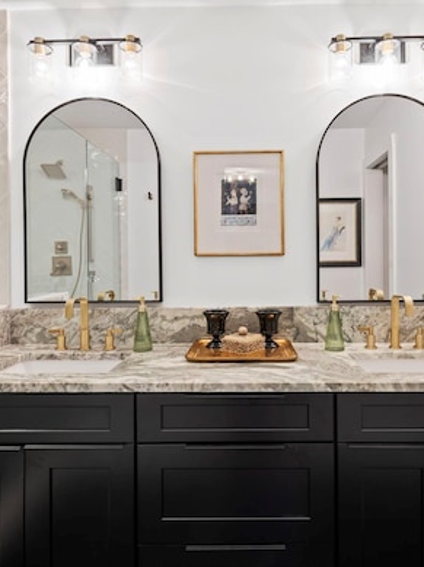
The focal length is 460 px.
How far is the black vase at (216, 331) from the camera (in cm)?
196.5
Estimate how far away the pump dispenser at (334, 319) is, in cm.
198.7
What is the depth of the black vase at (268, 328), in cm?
197.7
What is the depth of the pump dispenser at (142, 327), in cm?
201.6
